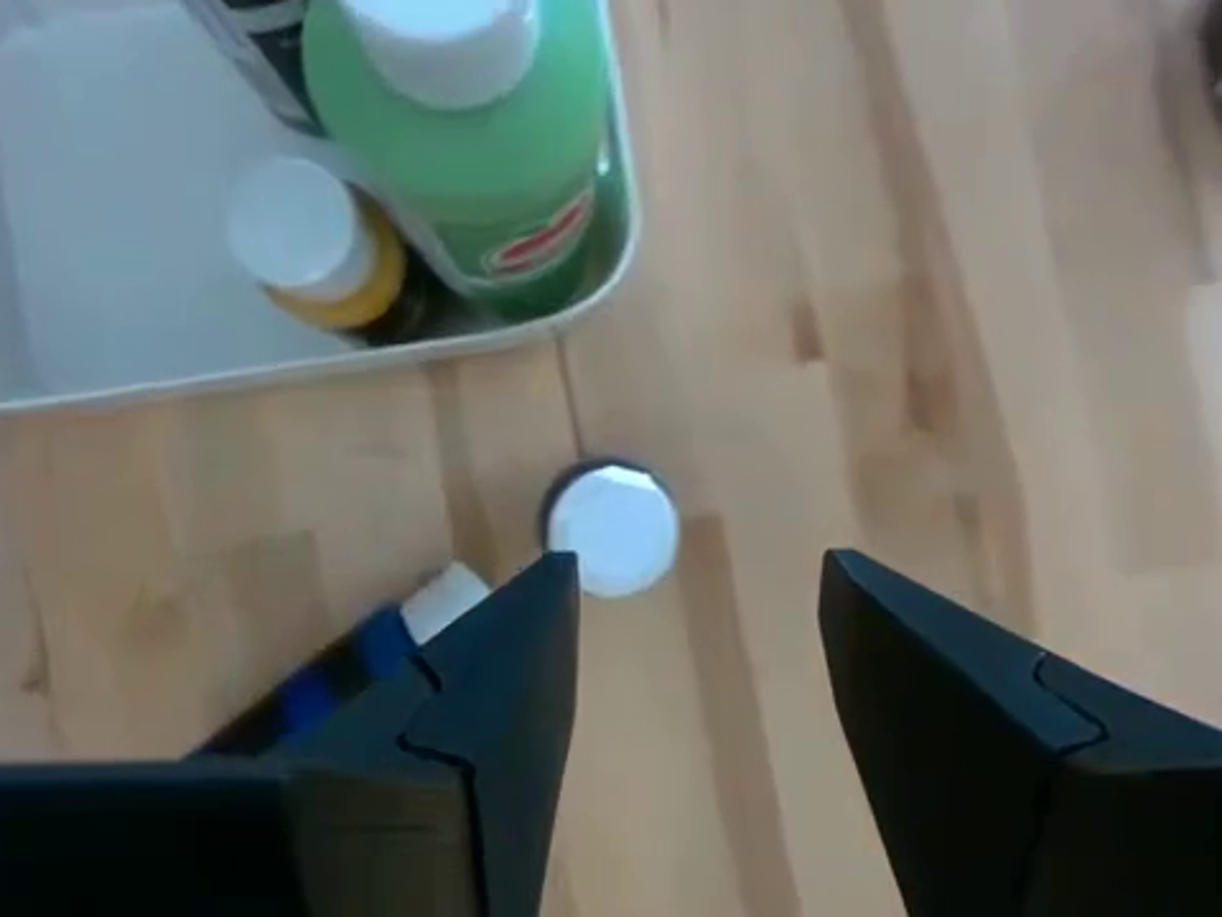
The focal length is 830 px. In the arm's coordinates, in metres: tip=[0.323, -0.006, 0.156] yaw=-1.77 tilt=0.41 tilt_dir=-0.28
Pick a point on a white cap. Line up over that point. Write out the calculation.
White cap: pixel (449, 49)
Going straight down, the gripper lands at: (680, 554)
Offset right in the image ≈ -0.037 m
Offset up in the image ≈ 0.070 m
Image right, in the arm's axes = (cos(yaw), sin(yaw)) = (cos(-1.77), sin(-1.77)) = (-0.198, -0.980)
Image up, in the arm's axes = (-sin(yaw), cos(yaw)) = (0.980, -0.198)
Move = offset right × image right + offset up × image up = -0.037 × (-0.198, -0.980) + 0.070 × (0.980, -0.198) = (0.076, 0.022) m
New position = tip + move = (0.323, -0.006) + (0.076, 0.022) = (0.399, 0.016) m
Length of the move = √(0.076² + 0.022²) = 0.079 m
Lined up to begin with (within 0.02 m)? 0.079 ≥ 0.02, so no
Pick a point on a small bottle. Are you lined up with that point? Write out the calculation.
Small bottle: pixel (314, 238)
Going straight down, the gripper lands at: (680, 554)
Offset right in the image ≈ -0.075 m
Offset up in the image ≈ 0.063 m
Image right, in the arm's axes = (cos(yaw), sin(yaw)) = (cos(-1.77), sin(-1.77)) = (-0.198, -0.980)
Image up, in the arm's axes = (-sin(yaw), cos(yaw)) = (0.980, -0.198)
Move = offset right × image right + offset up × image up = -0.075 × (-0.198, -0.980) + 0.063 × (0.980, -0.198) = (0.077, 0.061) m
New position = tip + move = (0.323, -0.006) + (0.077, 0.061) = (0.400, 0.055) m
Length of the move = √(0.077² + 0.061²) = 0.098 m
Lined up (within 0.02 m)? 0.098 ≥ 0.02, so no
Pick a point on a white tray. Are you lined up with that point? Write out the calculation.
White tray: pixel (64, 126)
Going straight down, the gripper lands at: (680, 554)
Offset right in the image ≈ -0.187 m
Offset up in the image ≈ 0.128 m
Image right, in the arm's axes = (cos(yaw), sin(yaw)) = (cos(-1.77), sin(-1.77)) = (-0.198, -0.980)
Image up, in the arm's axes = (-sin(yaw), cos(yaw)) = (0.980, -0.198)
Move = offset right × image right + offset up × image up = -0.187 × (-0.198, -0.980) + 0.128 × (0.980, -0.198) = (0.162, 0.158) m
New position = tip + move = (0.323, -0.006) + (0.162, 0.158) = (0.485, 0.152) m
Length of the move = √(0.162² + 0.158²) = 0.226 m
Lined up (within 0.02 m)? 0.226 ≥ 0.02, so no
